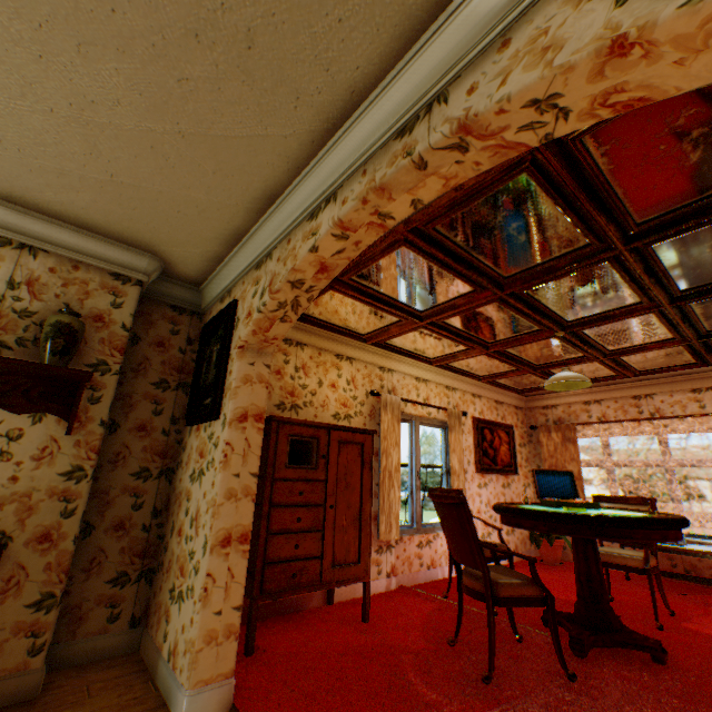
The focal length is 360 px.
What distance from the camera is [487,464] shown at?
21.6 feet

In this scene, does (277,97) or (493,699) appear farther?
(493,699)

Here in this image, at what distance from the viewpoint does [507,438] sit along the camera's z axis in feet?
23.7

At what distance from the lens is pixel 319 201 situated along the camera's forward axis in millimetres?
2172

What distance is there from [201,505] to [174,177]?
227cm

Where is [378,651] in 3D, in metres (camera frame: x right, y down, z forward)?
(0.19, 2.45, 2.95)

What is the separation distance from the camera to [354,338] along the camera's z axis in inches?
189

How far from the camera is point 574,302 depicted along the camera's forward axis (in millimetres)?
3693

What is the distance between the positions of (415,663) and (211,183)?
152 inches

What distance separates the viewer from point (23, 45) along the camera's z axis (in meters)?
1.63

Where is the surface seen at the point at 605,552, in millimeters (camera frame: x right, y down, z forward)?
(2905, 2284, 4141)

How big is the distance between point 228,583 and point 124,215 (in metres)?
2.75

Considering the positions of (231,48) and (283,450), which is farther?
(283,450)

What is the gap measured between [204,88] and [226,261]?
1519 millimetres

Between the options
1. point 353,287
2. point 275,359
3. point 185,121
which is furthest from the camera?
point 275,359

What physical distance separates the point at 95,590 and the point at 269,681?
60.2 inches

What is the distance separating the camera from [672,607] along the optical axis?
4305mm

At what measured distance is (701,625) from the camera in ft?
12.4

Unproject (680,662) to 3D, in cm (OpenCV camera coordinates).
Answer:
(270, 256, 297)

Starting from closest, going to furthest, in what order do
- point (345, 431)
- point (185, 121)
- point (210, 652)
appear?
point (185, 121), point (210, 652), point (345, 431)

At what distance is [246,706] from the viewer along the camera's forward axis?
220 centimetres

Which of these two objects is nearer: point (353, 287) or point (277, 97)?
point (277, 97)

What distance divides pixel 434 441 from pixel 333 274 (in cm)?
7214
